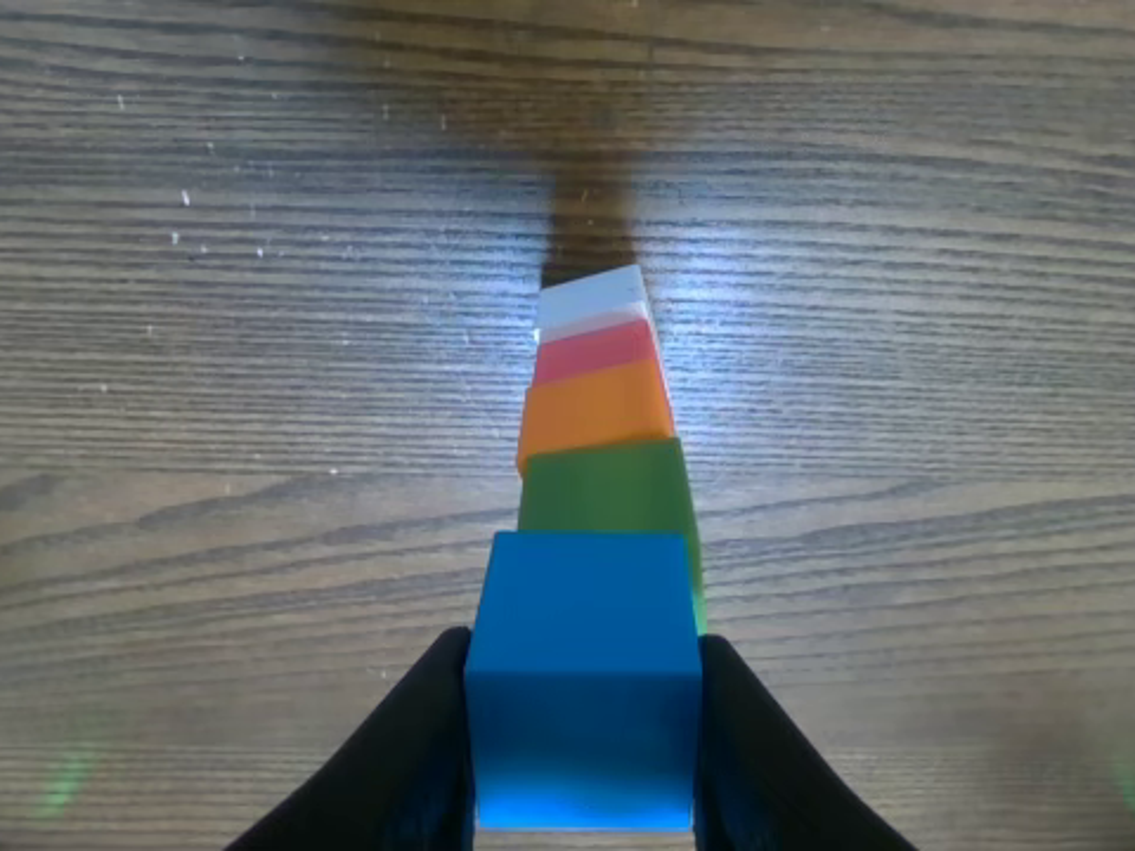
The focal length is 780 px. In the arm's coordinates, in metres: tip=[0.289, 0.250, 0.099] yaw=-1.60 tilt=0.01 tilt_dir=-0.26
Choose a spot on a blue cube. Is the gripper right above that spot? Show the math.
Blue cube: pixel (585, 674)
Going straight down, the gripper lands at: (592, 671)
Gap right in the image ≈ 0.000 m
Gap up in the image ≈ 0.015 m
Image right, in the arm's axes = (cos(yaw), sin(yaw)) = (cos(-1.60), sin(-1.60)) = (-0.029, -1.000)
Image up, in the arm's axes = (-sin(yaw), cos(yaw)) = (1.000, -0.029)
Move = gap right × image right + gap up × image up = 0.000 × (-0.029, -1.000) + 0.015 × (1.000, -0.029) = (0.015, 0.000) m
Target = tip + move = (0.289, 0.250) + (0.015, 0.000) = (0.304, 0.250) m
Length of the move = √(0.015² + 0.000²) = 0.015 m
Lined up (within 0.02 m)? 0.015 < 0.02, so yes
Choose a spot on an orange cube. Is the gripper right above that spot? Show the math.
Orange cube: pixel (618, 400)
Going straight down, the gripper lands at: (592, 671)
Gap right in the image ≈ 0.005 m
Gap up in the image ≈ 0.012 m
Image right, in the arm's axes = (cos(yaw), sin(yaw)) = (cos(-1.60), sin(-1.60)) = (-0.029, -1.000)
Image up, in the arm's axes = (-sin(yaw), cos(yaw)) = (1.000, -0.029)
Move = gap right × image right + gap up × image up = 0.005 × (-0.029, -1.000) + 0.012 × (1.000, -0.029) = (0.012, -0.005) m
Target = tip + move = (0.289, 0.250) + (0.012, -0.005) = (0.301, 0.245) m
Length of the move = √(0.012² + (-0.005)²) = 0.013 m
Lined up (within 0.02 m)? 0.013 < 0.02, so yes
